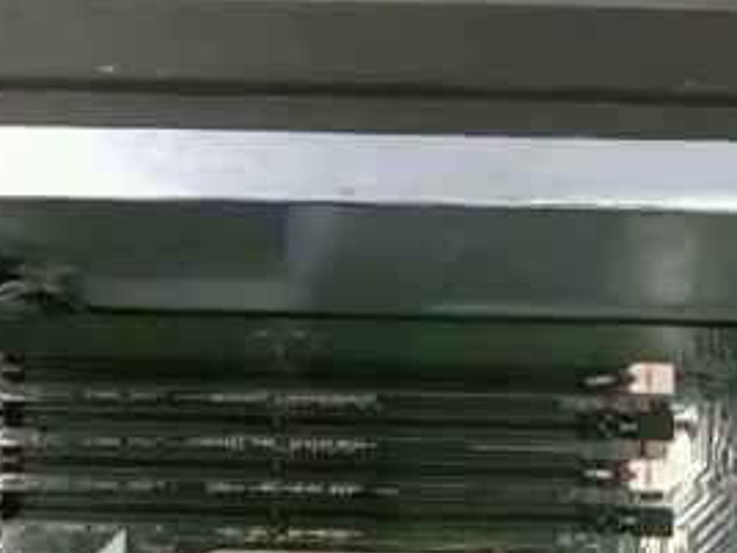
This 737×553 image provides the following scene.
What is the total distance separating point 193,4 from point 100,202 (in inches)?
0.78

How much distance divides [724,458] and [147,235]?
0.145 metres

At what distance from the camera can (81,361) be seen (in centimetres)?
24.0

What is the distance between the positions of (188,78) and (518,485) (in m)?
0.167

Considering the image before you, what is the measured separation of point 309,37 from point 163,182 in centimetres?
1.9

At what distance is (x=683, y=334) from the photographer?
0.836 feet

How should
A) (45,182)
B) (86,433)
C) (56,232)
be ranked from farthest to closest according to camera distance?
1. (86,433)
2. (56,232)
3. (45,182)

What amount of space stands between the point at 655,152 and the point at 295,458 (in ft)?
0.501

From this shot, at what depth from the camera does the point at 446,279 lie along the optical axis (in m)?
0.207

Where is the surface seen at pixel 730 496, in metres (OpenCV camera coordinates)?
(0.081, 0.050, 0.253)

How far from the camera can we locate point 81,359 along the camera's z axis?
0.241 metres

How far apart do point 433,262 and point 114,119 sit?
100mm

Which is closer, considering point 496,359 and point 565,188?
point 565,188

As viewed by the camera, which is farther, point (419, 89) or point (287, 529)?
point (287, 529)

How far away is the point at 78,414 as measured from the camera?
238mm

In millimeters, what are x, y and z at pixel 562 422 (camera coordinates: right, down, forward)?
(43, 33, 248)

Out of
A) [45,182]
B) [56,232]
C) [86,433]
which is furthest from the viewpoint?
[86,433]

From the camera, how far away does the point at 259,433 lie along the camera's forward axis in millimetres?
242

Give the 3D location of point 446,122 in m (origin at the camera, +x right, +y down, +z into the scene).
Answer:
(0.007, -0.014, 0.104)

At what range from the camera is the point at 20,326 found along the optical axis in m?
0.241

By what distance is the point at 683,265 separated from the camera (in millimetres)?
193

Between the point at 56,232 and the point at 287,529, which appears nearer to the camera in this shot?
the point at 56,232

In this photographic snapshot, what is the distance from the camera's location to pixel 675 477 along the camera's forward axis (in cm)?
25.2
